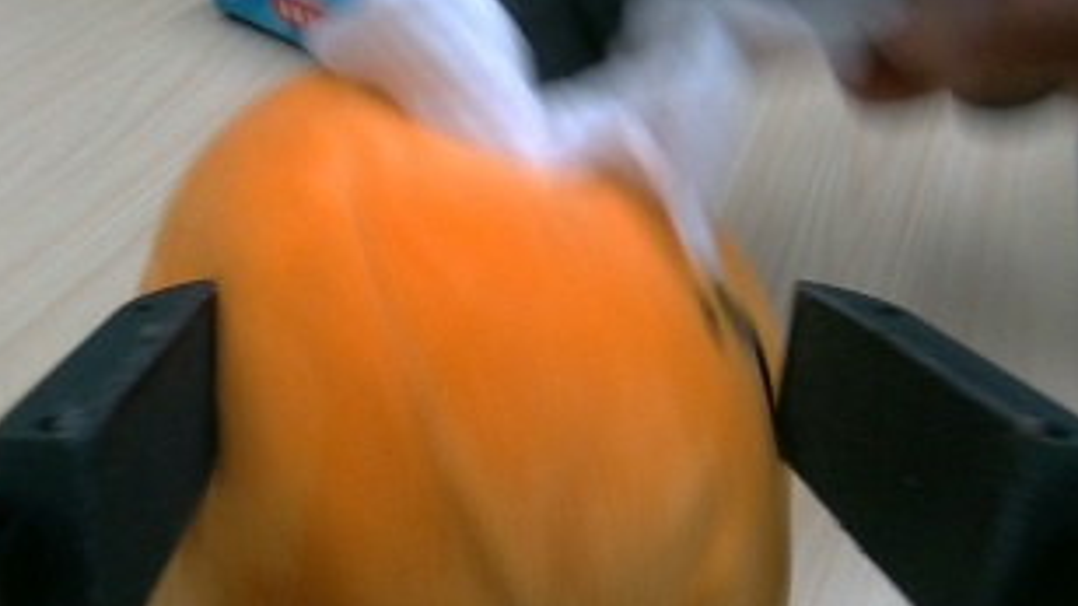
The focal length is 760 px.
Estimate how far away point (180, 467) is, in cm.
7.7
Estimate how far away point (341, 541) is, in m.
0.092
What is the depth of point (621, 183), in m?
0.112
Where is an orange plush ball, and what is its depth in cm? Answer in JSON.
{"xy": [488, 523], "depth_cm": 8.9}
